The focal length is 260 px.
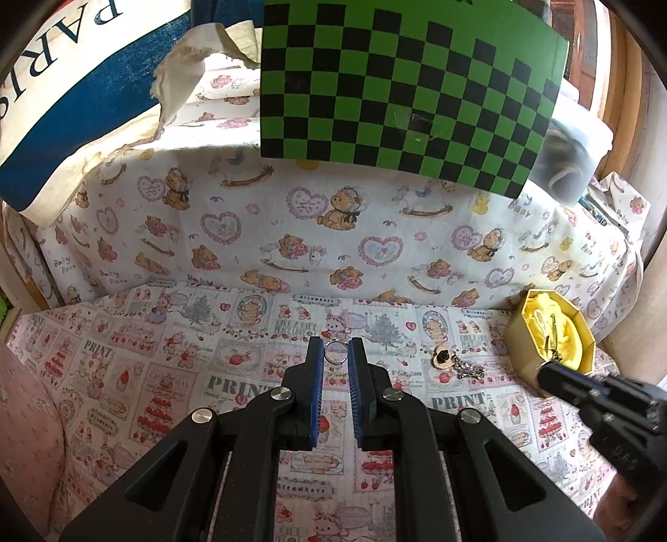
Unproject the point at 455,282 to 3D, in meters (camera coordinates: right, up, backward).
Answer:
(0.121, -0.004, -0.231)

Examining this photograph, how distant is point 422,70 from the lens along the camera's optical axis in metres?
0.090

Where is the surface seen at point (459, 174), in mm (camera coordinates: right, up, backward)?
(78, 63, -134)

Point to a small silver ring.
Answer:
(334, 351)

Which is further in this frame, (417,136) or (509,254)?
(509,254)

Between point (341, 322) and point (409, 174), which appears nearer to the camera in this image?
point (409, 174)

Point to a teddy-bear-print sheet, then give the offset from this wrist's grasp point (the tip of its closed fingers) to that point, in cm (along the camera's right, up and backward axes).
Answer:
(292, 209), offset (-2.8, 8.5, -4.9)

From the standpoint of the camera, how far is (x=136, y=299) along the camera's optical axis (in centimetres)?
22.1

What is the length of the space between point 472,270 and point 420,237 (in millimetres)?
68

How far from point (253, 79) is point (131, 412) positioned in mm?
325

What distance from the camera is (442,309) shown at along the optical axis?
0.816 ft

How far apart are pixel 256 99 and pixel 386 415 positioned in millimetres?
282

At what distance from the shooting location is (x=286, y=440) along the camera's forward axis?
0.062 metres

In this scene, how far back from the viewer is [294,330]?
21.3 cm

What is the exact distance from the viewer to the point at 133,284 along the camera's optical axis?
0.237 metres

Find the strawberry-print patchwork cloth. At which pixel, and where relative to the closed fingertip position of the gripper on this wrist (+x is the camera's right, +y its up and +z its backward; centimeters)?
(167,375), offset (-13.4, -4.5, -3.6)

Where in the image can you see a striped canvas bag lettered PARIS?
(63, 84)

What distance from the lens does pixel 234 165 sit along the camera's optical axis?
156 millimetres

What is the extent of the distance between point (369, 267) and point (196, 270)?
6.52 inches

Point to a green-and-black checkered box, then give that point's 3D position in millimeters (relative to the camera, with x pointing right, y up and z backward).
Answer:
(396, 84), at (32, 97, -98)

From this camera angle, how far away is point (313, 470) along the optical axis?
0.135 meters

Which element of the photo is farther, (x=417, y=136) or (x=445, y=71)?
(x=417, y=136)
